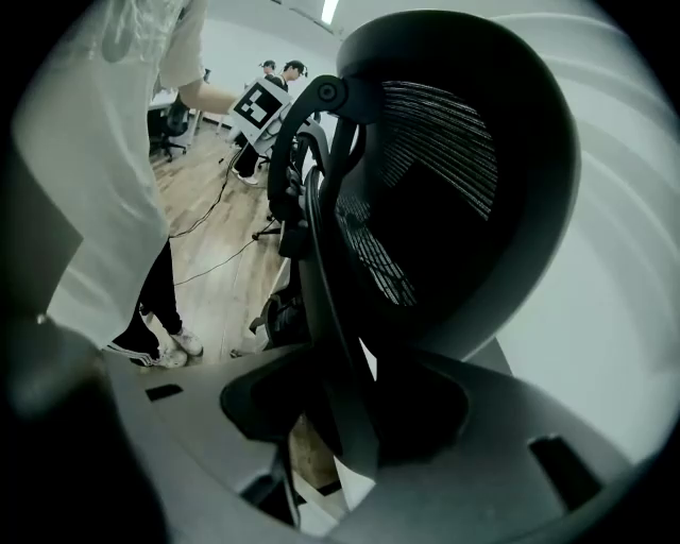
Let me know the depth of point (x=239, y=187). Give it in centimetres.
162.0 cm or so.
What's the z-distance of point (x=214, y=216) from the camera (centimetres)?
Roughly 118.8 cm from the viewpoint.
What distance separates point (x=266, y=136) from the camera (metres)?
The depth is 0.186 m.
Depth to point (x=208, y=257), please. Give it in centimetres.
I'd say 96.4 cm.
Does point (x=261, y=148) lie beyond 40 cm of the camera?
no
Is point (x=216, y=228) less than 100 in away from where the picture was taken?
yes
